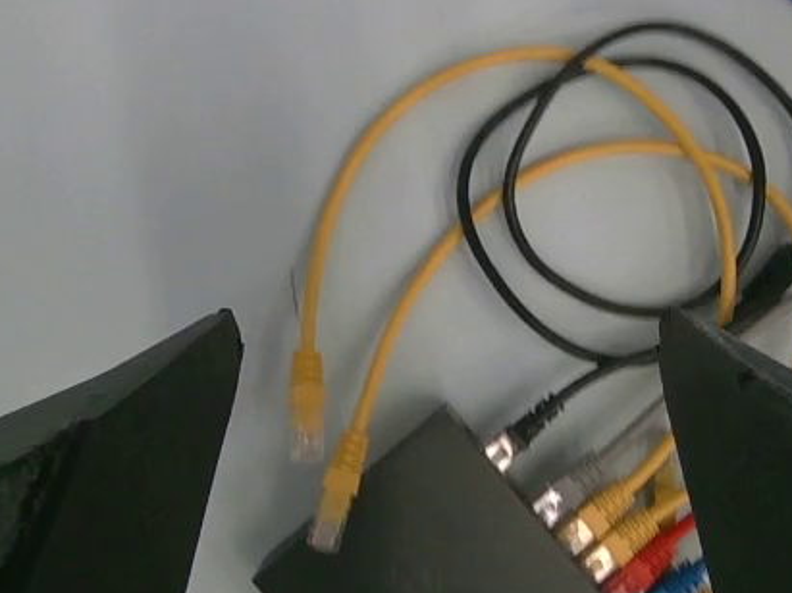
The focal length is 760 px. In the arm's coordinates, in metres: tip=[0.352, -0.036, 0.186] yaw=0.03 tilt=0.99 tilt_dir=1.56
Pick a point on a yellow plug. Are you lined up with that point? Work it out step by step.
Yellow plug: at (342, 480)
Where the gripper would land if lowered straight down: (429, 321)
Error right in the image ≈ -0.033 m
Error up in the image ≈ -0.056 m
Image right, in the arm's axes = (cos(yaw), sin(yaw)) = (cos(0.03), sin(0.03)) = (1.000, 0.030)
Image up, in the arm's axes = (-sin(yaw), cos(yaw)) = (-0.030, 1.000)
Move = error right * image right + error up * image up = -0.033 * (1.000, 0.030) + (-0.056) * (-0.030, 1.000) = (-0.031, -0.057) m
Goal = tip + move = (0.352, -0.036) + (-0.031, -0.057) = (0.321, -0.093) m
Length of the move = sqrt((-0.031)^2 + (-0.057)^2) = 0.065 m
Lined up (within 0.02 m)? 0.065 >= 0.02, so no
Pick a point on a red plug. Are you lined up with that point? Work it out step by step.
Red plug: at (642, 574)
Where the gripper would land if lowered straight down: (429, 321)
Error right in the image ≈ 0.082 m
Error up in the image ≈ -0.100 m
Image right, in the arm's axes = (cos(yaw), sin(yaw)) = (cos(0.03), sin(0.03)) = (1.000, 0.030)
Image up, in the arm's axes = (-sin(yaw), cos(yaw)) = (-0.030, 1.000)
Move = error right * image right + error up * image up = 0.082 * (1.000, 0.030) + (-0.100) * (-0.030, 1.000) = (0.085, -0.098) m
Goal = tip + move = (0.352, -0.036) + (0.085, -0.098) = (0.437, -0.134) m
Length of the move = sqrt(0.085^2 + (-0.098)^2) = 0.130 m
Lined up (within 0.02 m)? 0.130 >= 0.02, so no
